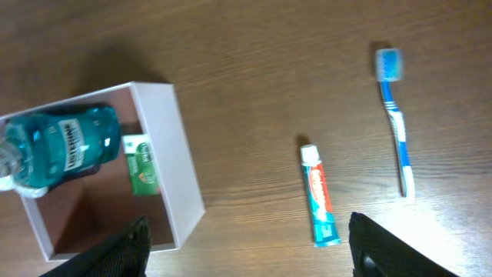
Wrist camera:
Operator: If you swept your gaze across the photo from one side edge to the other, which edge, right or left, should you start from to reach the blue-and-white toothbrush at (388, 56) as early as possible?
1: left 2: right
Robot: 2
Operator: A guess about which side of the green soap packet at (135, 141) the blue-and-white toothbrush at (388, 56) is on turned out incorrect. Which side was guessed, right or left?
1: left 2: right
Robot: 1
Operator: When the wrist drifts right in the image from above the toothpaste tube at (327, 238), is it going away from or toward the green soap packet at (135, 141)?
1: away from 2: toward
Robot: 1
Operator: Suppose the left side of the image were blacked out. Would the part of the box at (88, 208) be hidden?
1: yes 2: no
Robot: 1
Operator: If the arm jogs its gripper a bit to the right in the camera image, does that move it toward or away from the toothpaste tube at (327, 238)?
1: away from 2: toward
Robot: 2
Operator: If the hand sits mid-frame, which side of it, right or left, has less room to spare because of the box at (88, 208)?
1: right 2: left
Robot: 2
